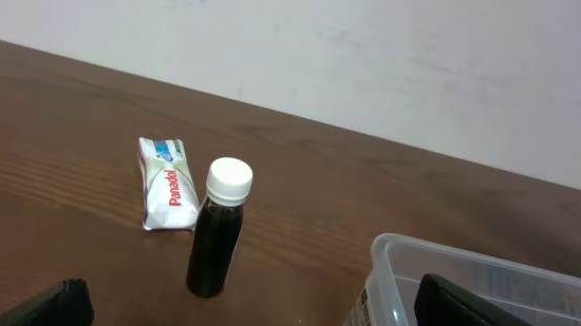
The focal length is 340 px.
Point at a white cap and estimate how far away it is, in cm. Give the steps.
Pixel: (229, 175)
Opposite edges: (222, 205), (235, 159)
Size in pixels = √((235 − 222)² + (205 − 159)²) = 48 px
Actual size ≈ 3.2 cm
Depth = focal length × actual size / size in pixels = 340 × 3.2 / 48 = 22.7 cm
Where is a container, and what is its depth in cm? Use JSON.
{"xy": [535, 292], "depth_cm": 23.8}
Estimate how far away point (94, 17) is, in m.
0.556
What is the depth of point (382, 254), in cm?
20.2
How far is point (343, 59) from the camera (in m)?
0.541
